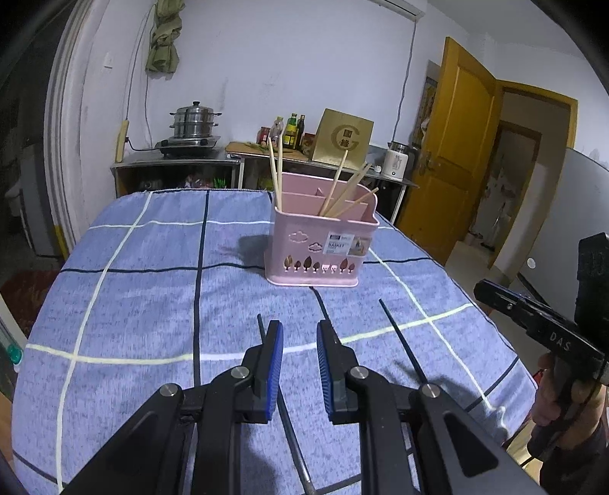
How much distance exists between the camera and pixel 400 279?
1.332 ft

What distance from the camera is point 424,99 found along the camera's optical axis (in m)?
1.493

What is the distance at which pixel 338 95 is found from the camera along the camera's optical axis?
142.4 centimetres

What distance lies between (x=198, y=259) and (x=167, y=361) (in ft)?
0.599

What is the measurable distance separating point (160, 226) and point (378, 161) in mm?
1466

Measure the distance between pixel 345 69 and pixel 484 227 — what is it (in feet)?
10.989

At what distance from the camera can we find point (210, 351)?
215mm

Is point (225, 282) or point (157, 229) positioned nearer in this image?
point (225, 282)

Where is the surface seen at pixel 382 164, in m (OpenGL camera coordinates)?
(0.546, 0.591, -1.515)

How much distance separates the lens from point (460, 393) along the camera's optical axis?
0.680 feet

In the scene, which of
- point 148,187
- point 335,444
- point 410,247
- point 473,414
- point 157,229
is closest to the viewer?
point 335,444

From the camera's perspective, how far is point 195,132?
110.0cm

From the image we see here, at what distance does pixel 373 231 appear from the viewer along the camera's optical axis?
1.054 feet

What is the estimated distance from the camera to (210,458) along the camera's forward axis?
3.8 centimetres

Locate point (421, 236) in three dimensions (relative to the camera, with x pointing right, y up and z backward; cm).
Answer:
(96.3, 10.2, -177.3)

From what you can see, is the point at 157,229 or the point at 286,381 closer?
the point at 286,381

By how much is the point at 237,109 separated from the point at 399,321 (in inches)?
62.42

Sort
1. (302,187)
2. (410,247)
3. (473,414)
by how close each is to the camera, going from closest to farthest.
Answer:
1. (473,414)
2. (302,187)
3. (410,247)

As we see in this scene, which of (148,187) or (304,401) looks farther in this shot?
(148,187)

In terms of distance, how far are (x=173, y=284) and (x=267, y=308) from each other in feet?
0.440

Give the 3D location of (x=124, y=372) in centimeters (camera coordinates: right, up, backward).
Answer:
(-18.3, -12.1, -16.0)

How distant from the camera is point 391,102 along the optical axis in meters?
1.493

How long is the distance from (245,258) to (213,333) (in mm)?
154
